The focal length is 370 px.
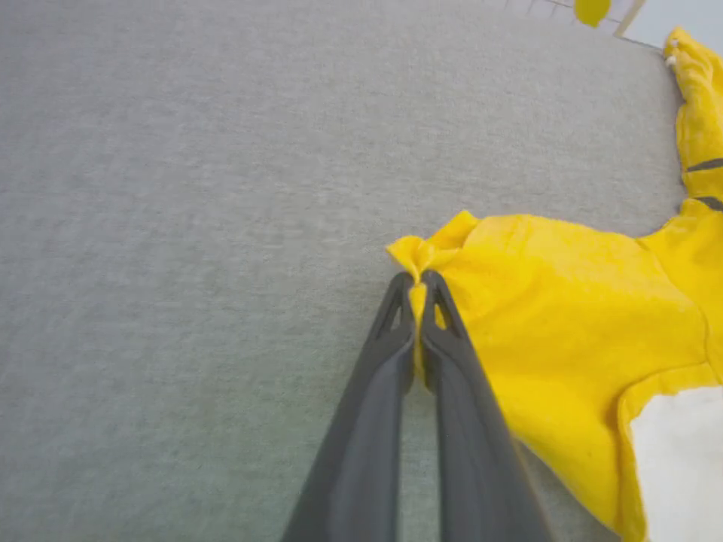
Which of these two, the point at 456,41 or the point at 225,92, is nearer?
the point at 225,92

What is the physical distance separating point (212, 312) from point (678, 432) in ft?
0.588

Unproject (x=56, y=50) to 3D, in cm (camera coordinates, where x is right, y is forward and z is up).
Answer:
(-15.7, 19.5, 11.4)

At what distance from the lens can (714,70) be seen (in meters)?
0.252

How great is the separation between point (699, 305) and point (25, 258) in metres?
0.277

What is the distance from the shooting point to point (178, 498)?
0.396ft

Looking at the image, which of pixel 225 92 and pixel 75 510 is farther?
pixel 225 92

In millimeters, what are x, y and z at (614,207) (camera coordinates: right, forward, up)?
(134, 178, 34)

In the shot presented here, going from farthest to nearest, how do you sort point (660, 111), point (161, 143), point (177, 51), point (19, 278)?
point (660, 111) → point (177, 51) → point (161, 143) → point (19, 278)

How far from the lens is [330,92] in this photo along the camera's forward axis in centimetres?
19.5

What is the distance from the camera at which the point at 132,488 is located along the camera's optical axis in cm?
12.1

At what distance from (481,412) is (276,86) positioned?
0.189m

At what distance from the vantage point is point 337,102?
19.2cm

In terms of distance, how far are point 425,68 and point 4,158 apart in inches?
8.25

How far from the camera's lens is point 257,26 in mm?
216

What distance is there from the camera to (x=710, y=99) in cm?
21.1

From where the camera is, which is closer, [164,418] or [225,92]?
[164,418]

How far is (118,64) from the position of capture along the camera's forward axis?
0.191 m

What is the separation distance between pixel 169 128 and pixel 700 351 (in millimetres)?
251

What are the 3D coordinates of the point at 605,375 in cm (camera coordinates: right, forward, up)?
(9.3, 13.2, -4.0)

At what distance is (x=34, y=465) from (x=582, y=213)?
0.237 metres

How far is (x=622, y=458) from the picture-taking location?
0.391ft

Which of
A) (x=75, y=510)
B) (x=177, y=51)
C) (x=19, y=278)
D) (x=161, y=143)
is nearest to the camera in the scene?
(x=75, y=510)
